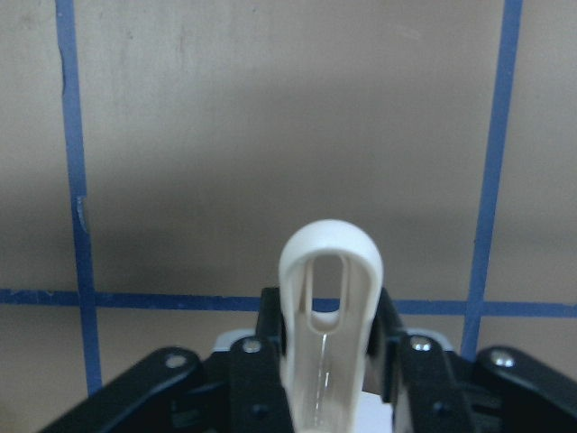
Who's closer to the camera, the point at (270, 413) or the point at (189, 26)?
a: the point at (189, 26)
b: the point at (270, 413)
b: the point at (270, 413)
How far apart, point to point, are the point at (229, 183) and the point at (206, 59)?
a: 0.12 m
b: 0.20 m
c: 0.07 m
c: 0.07 m
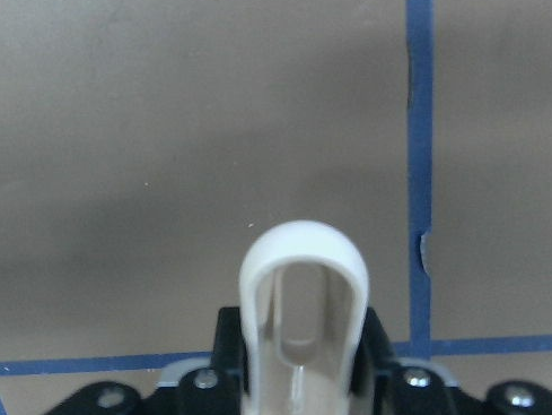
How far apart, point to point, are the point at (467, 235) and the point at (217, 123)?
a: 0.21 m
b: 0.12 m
b: 0.12 m
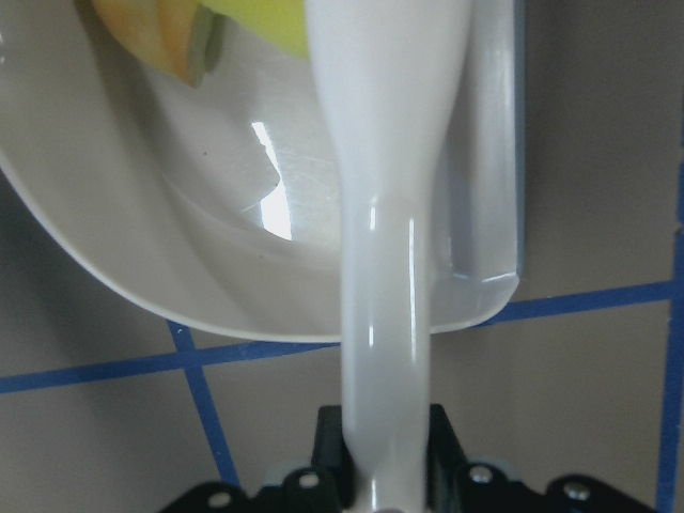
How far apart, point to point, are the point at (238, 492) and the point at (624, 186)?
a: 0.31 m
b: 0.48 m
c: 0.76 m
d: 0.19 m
d: 0.19 m
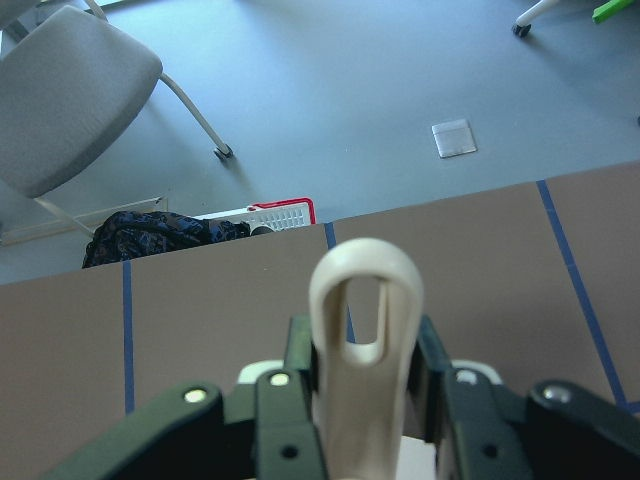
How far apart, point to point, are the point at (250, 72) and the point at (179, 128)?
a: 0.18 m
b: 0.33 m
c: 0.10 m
b: 0.33 m
